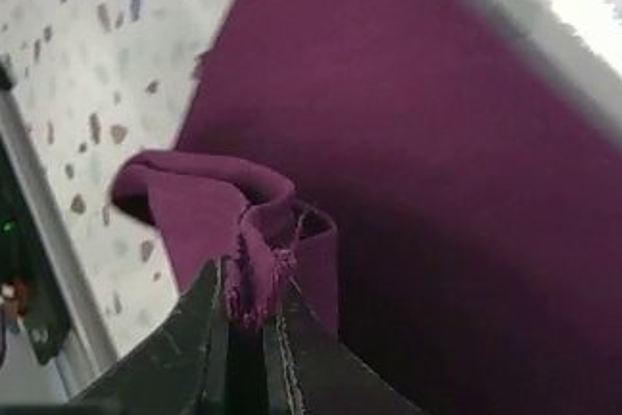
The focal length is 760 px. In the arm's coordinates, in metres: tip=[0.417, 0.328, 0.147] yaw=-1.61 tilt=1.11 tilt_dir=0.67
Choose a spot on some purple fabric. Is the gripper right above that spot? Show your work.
Purple fabric: pixel (511, 271)
Where the gripper would land: (492, 232)
Error right in the image ≈ 0.006 m
Error up in the image ≈ -0.010 m
Image right, in the arm's axes = (cos(yaw), sin(yaw)) = (cos(-1.61), sin(-1.61)) = (-0.039, -0.999)
Image up, in the arm's axes = (-sin(yaw), cos(yaw)) = (0.999, -0.039)
Move = error right × image right + error up × image up = 0.006 × (-0.039, -0.999) + (-0.010) × (0.999, -0.039) = (-0.010, -0.006) m
Target = tip + move = (0.417, 0.328) + (-0.010, -0.006) = (0.407, 0.322) m
Length of the move = √((-0.010)² + (-0.006)²) = 0.012 m
Lined up (within 0.02 m)? 0.012 < 0.02, so yes
